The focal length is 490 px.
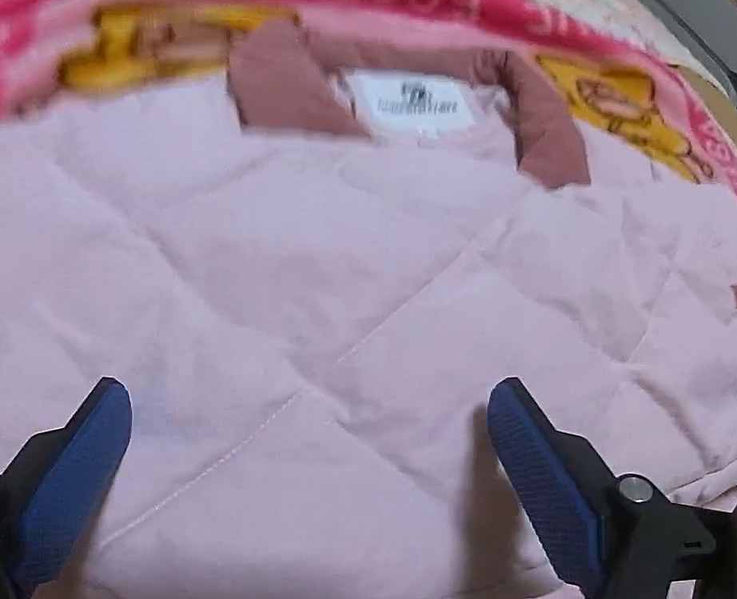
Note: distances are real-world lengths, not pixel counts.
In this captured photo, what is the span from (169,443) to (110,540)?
1.16 inches

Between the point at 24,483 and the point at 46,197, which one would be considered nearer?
the point at 24,483

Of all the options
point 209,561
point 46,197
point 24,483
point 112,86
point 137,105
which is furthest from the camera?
point 112,86

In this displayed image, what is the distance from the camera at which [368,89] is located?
291mm

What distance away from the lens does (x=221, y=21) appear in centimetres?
32.0

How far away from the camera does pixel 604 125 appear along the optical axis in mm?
403

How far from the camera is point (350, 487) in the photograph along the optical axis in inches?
4.74

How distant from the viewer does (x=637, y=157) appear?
1.101 ft

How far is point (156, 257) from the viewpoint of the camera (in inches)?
5.55

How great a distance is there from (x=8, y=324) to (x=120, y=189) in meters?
0.062

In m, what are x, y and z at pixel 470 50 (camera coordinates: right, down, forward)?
(0.082, -0.186, 0.335)

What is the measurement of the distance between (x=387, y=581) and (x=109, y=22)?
374mm

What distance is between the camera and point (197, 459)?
112 millimetres

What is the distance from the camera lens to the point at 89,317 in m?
0.127

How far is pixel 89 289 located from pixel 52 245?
23mm

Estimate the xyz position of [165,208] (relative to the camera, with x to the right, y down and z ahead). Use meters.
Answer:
(-0.067, -0.030, 0.153)

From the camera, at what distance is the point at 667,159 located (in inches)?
16.12

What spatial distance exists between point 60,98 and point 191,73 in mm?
92

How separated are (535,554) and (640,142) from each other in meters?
0.423

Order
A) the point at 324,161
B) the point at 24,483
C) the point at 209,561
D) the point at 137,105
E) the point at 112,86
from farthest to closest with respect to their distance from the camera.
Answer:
the point at 112,86 → the point at 137,105 → the point at 324,161 → the point at 209,561 → the point at 24,483

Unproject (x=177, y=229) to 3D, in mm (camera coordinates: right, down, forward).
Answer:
(-61, -22, 148)

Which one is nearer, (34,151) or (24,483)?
(24,483)

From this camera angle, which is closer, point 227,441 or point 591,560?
point 591,560
